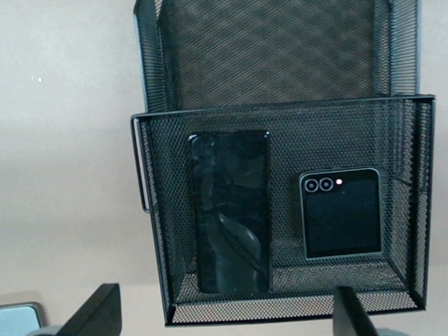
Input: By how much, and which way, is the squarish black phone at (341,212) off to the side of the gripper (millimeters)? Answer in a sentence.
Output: The lateral shift required before the jaws line up with the squarish black phone at (341,212) is 92 millimeters right.
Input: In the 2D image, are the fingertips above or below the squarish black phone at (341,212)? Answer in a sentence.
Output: The fingertips appear below the squarish black phone at (341,212) in the 2D image.
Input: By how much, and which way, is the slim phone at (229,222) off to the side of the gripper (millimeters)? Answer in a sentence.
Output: The lateral shift required before the jaws line up with the slim phone at (229,222) is 11 millimeters left.
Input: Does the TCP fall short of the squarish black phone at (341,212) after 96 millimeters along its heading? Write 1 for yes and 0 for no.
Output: 1
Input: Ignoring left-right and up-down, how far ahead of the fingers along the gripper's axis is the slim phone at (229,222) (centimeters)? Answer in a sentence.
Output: The slim phone at (229,222) lies ahead of the gripper tips, along the gripper axis, by 17.4 centimeters.
